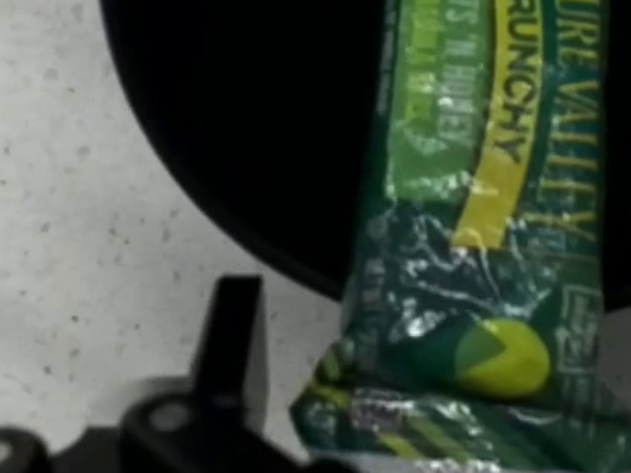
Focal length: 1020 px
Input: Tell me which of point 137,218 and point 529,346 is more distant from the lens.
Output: point 137,218
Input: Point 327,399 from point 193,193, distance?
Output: 4.1 centimeters
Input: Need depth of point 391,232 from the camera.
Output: 16.5 centimeters
